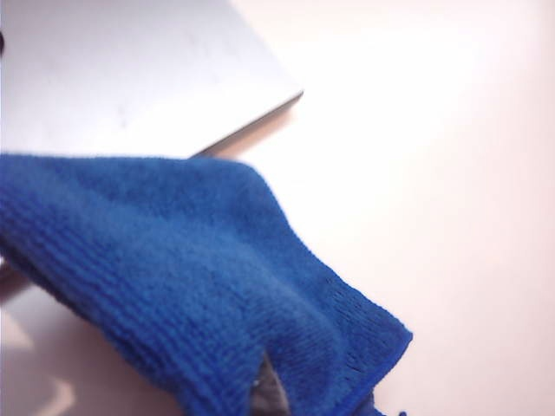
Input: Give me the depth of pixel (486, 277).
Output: 29.0 cm
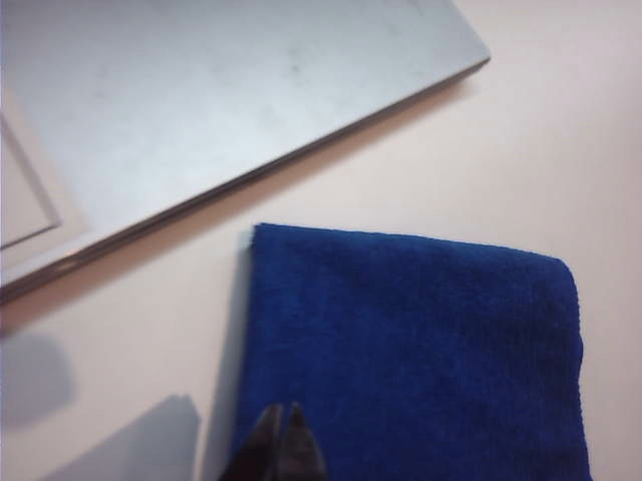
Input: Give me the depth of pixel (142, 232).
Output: 17.0 cm
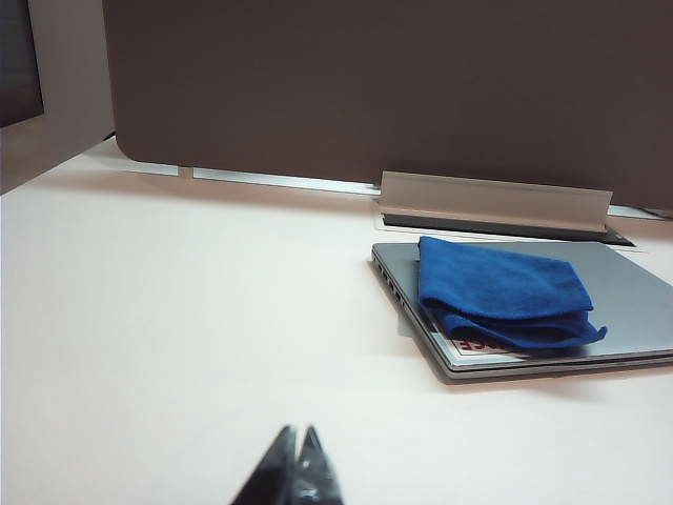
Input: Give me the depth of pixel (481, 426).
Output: 34.1 cm
